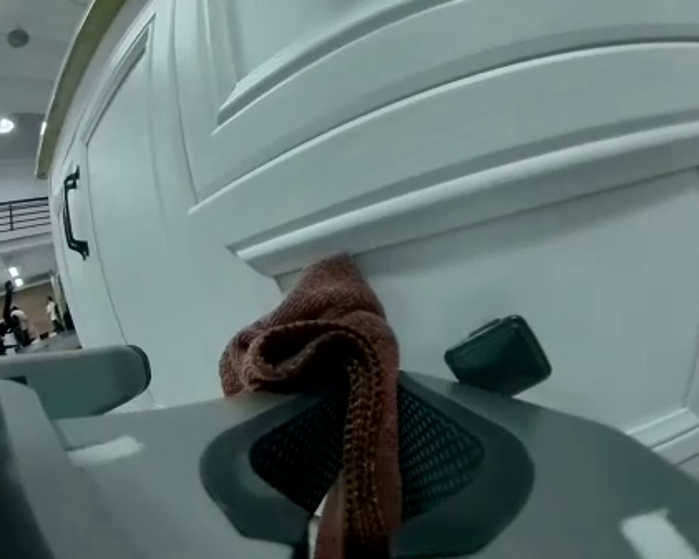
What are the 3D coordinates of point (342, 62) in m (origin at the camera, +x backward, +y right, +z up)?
(-0.080, -0.005, 0.088)

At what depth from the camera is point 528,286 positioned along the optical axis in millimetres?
80

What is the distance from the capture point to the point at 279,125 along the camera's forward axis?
0.099 metres

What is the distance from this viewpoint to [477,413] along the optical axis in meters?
0.067

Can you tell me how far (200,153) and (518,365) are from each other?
182 mm

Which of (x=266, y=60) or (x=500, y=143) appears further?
(x=266, y=60)

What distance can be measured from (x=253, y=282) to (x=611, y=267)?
159mm

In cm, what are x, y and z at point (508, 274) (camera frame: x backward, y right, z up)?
(-8.2, 5.9, 0.1)

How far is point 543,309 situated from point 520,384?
0.030 meters

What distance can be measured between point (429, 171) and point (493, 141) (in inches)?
0.96

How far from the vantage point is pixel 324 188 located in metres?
0.095

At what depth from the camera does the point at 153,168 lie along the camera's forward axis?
14.8 centimetres

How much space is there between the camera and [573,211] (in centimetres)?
6.6

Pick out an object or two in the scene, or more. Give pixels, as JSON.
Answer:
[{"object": "cloth", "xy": [329, 334]}]

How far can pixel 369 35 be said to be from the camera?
0.238ft

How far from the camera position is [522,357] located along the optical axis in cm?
7.0

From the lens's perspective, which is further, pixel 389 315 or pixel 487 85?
pixel 389 315

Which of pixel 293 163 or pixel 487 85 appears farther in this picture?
pixel 293 163
